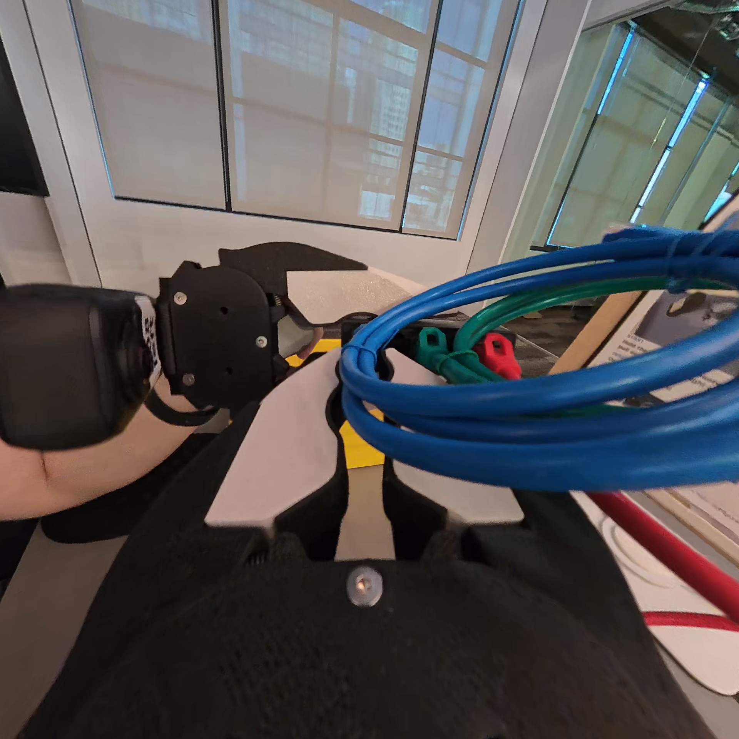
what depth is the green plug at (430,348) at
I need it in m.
0.14
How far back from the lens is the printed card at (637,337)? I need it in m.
0.34
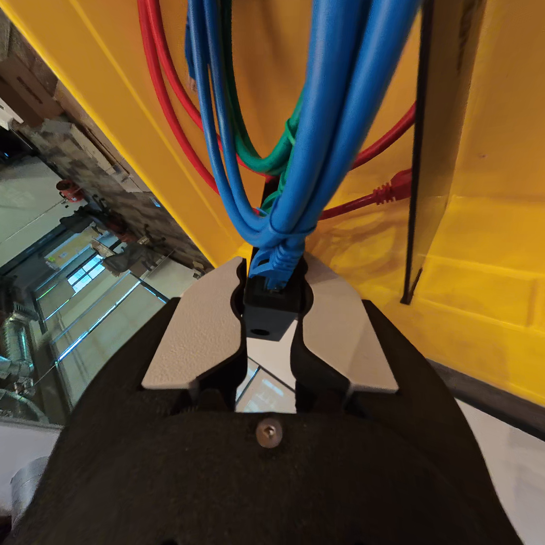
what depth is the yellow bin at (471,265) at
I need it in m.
0.11
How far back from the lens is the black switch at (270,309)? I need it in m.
0.09
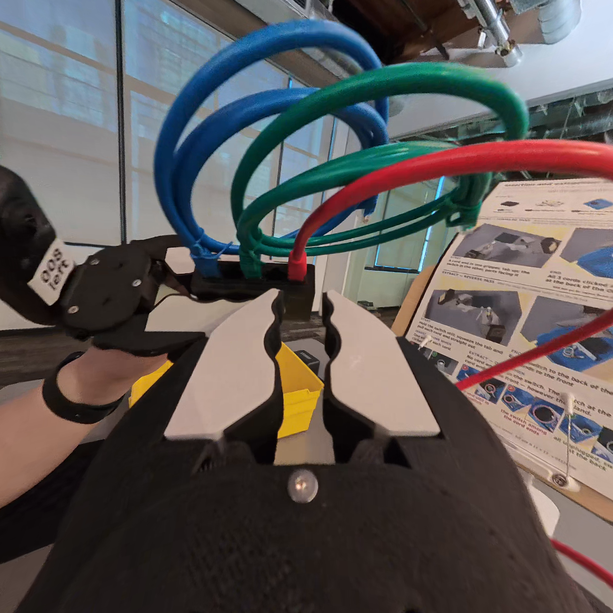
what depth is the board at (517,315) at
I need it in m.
0.36
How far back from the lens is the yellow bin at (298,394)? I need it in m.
0.43
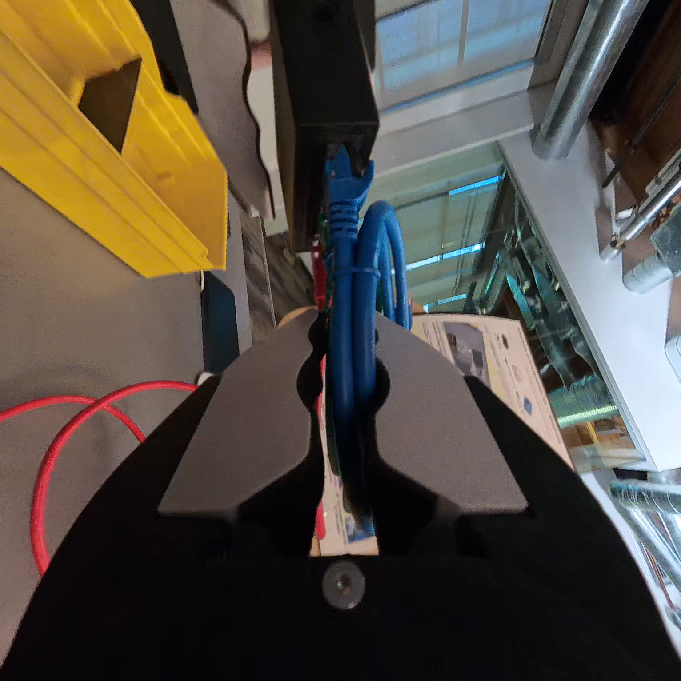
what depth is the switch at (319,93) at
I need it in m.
0.09
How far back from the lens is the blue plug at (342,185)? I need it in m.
0.10
